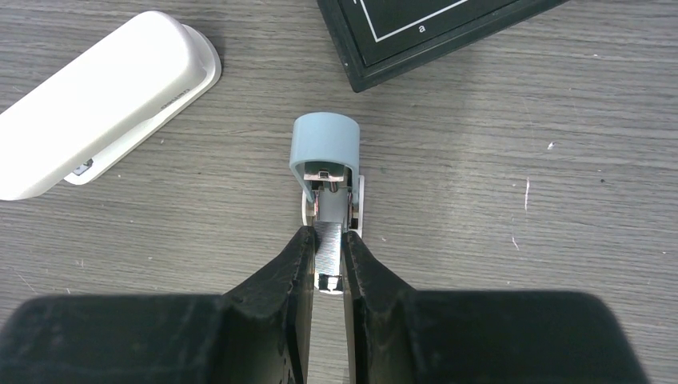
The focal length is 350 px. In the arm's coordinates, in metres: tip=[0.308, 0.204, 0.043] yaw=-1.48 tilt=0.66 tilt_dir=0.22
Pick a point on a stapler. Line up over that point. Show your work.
Stapler: pixel (90, 114)
Where the gripper would land: (328, 237)
Error right in the picture: about -0.091 m
Error up in the picture: about 0.051 m
Picture right, in the arm's axes = (cos(yaw), sin(yaw)) = (cos(-1.48), sin(-1.48)) = (0.091, -0.996)
Picture up, in the arm's axes = (-sin(yaw), cos(yaw)) = (0.996, 0.091)
Move = error right * picture right + error up * picture up = -0.091 * (0.091, -0.996) + 0.051 * (0.996, 0.091) = (0.043, 0.095) m
New position = tip + move = (0.308, 0.204) + (0.043, 0.095) = (0.351, 0.299) m
Distance to move = sqrt(0.043^2 + 0.095^2) = 0.104 m
Already lined up (within 0.02 m)? 0.104 >= 0.02, so no
